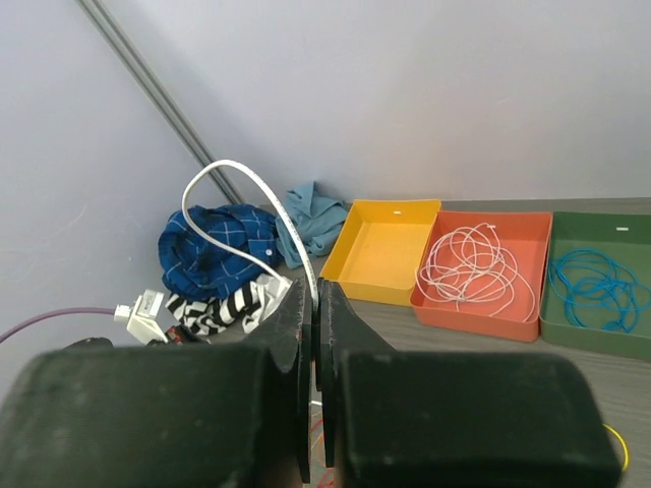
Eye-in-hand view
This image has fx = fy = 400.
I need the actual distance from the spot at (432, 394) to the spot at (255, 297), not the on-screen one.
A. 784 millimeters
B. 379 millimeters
A
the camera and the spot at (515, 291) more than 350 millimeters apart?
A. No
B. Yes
B
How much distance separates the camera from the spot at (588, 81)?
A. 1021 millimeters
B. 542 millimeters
B
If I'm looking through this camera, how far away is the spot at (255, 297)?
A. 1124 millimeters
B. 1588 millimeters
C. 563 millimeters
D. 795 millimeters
D
